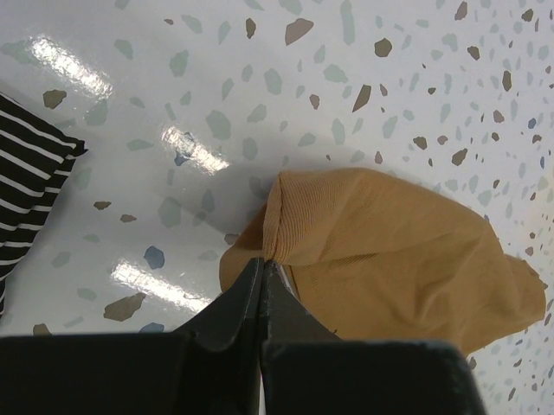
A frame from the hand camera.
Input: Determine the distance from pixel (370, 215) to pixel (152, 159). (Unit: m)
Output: ~0.16m
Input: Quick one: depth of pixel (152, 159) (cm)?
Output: ~21cm
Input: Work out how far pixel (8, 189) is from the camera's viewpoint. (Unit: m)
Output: ~0.15m
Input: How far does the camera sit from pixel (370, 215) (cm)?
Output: ~26cm
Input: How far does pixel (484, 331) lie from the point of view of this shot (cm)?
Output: ~38cm
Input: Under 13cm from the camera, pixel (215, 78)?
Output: no
